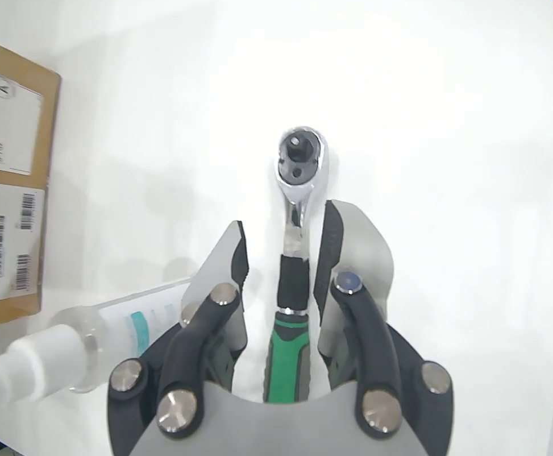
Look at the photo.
How far does the camera sit from the wrench at (290, 280)? Round it. Use a full sentence. From where the picture was taken, the wrench at (290, 280) is about 7 inches away.
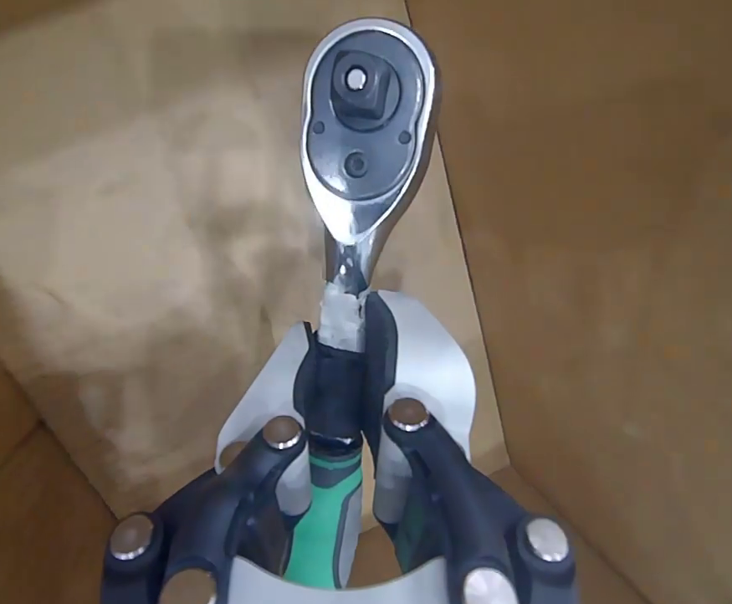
How far does the camera sit from point (197, 293)? Round it. Use a full sentence. From where the picture was taken, point (197, 293) is about 7 inches away.
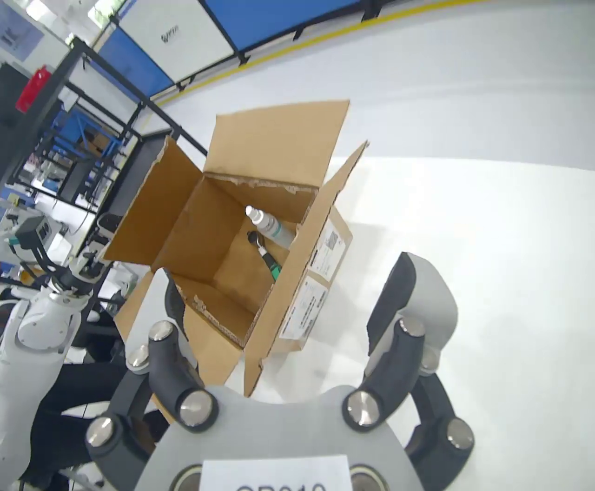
How far does the camera sit from point (313, 355)? Round it. Use a full sentence. From where the picture was taken, point (313, 355) is about 15 inches away.
